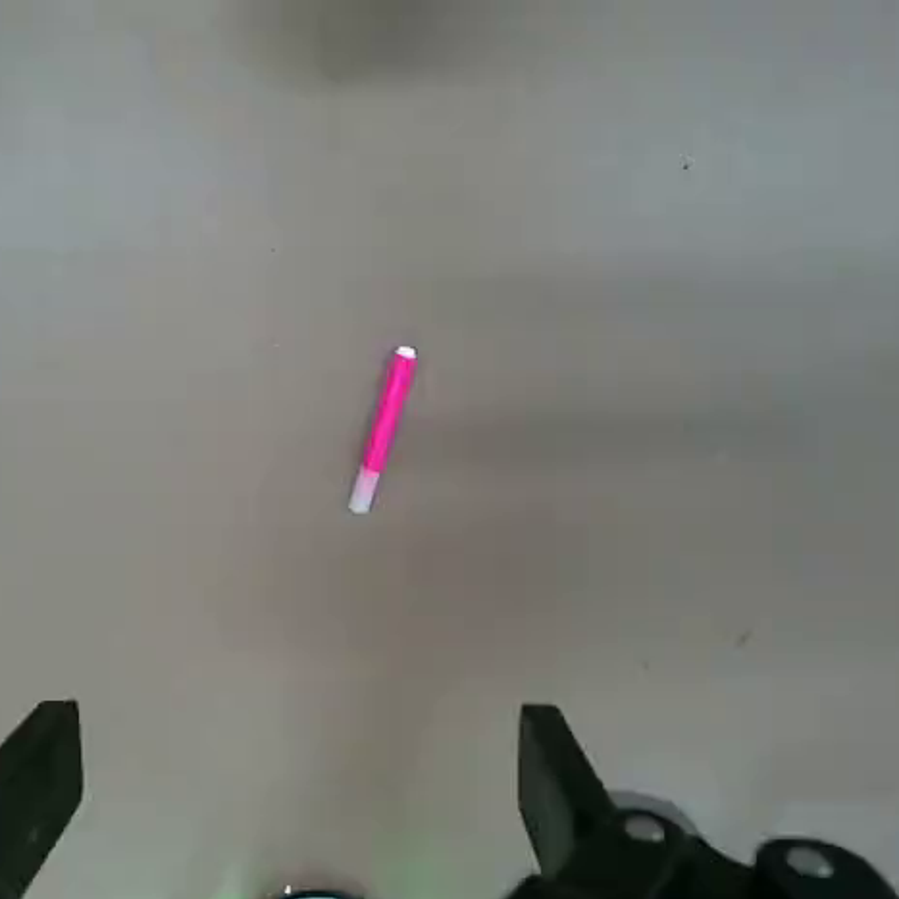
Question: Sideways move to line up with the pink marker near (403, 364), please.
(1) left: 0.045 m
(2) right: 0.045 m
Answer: 2

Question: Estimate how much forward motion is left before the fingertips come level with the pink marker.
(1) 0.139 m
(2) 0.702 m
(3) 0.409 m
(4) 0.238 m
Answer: 3

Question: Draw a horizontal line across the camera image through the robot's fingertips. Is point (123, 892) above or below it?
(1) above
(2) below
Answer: 2

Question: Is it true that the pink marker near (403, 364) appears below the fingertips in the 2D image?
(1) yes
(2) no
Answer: 2

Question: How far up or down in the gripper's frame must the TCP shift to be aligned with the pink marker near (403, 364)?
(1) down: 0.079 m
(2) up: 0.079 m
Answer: 2

